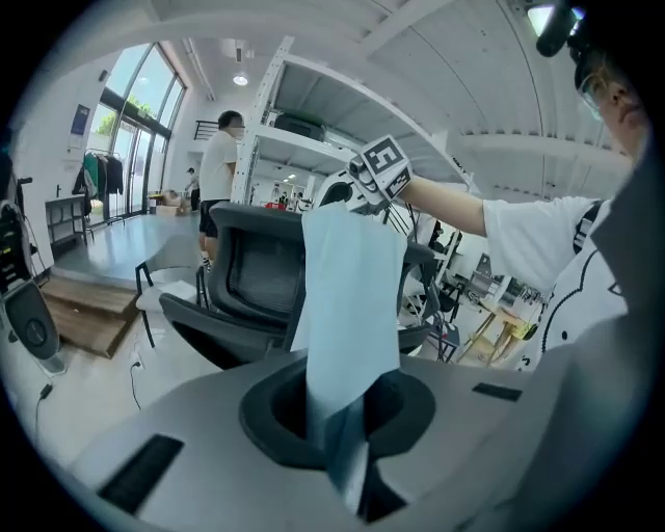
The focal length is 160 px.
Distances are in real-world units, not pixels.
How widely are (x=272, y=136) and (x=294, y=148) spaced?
0.133 metres

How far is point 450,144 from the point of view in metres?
1.508

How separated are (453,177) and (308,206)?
538.7 centimetres

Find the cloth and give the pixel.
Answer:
(348, 313)

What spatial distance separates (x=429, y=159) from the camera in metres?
1.100

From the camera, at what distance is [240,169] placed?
0.527m

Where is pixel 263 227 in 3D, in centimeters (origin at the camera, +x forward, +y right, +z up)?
(13.5, -6.2, 3.3)

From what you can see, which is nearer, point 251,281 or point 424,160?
point 251,281

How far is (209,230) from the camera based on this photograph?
128.5 centimetres

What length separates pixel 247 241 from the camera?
18.0cm

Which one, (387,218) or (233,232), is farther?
(387,218)

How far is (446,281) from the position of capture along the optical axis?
2185 millimetres

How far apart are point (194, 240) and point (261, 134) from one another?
1.040m

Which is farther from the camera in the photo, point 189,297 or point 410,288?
point 410,288

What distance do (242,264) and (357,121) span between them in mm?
1271

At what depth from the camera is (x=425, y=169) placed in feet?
4.483

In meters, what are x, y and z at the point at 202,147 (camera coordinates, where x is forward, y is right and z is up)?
(3.928, -4.678, 4.226)

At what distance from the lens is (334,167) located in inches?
35.76
